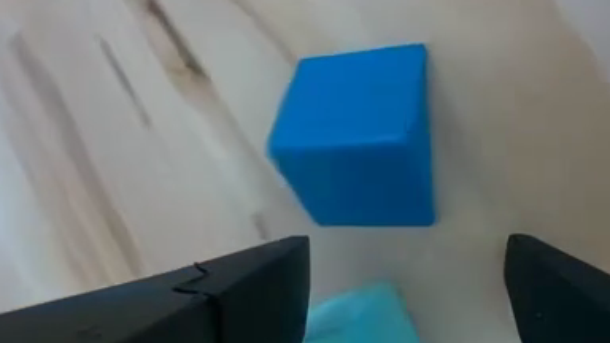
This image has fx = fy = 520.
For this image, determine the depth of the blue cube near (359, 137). Approximately 9.7 centimetres.
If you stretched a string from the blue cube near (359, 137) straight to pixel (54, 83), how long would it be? Looks like 10.6 centimetres.
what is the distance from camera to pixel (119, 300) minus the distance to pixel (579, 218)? Estimated -3.8 centimetres.
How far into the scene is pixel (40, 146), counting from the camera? Somewhere near 16.5 centimetres.
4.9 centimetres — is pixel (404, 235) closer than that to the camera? No
